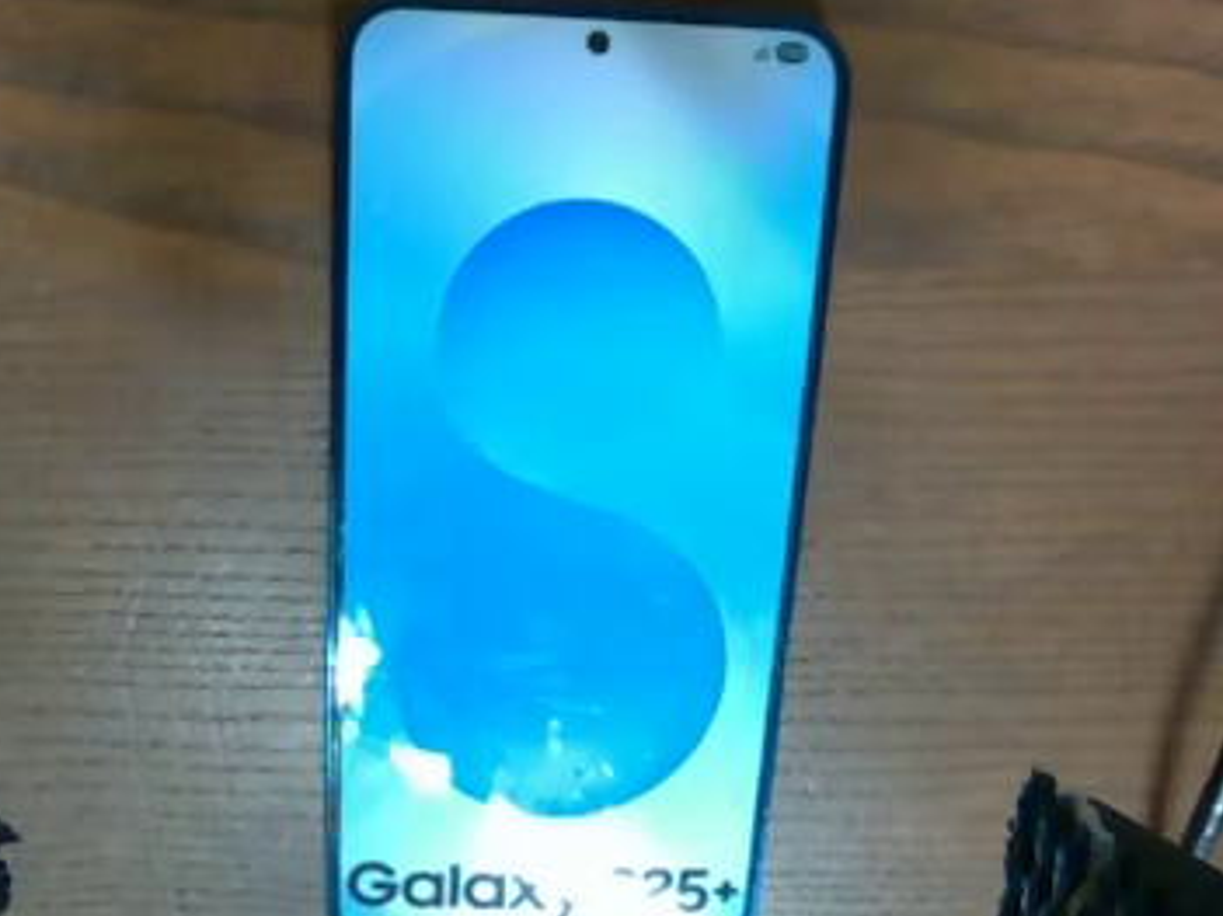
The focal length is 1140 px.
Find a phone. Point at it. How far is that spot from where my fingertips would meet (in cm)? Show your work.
Where the fingertips would meet: pixel (499, 858), depth ≈ 9.5 cm
Phone: pixel (590, 154), depth ≈ 16.6 cm
Ahead = object depth - fingertip depth = 16.6 - 9.5 = 7.1 cm
Right of the fingertips ≈ 1.3 cm
Down from the fingertips ≈ -7.8 cm
Distance = √(ahead² + right² + down²) = √(7.1² + 1.3² + (-7.8)²) = 10.6 cm
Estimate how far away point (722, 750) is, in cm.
19.0
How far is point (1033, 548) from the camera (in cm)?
19.4
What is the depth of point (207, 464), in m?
0.183
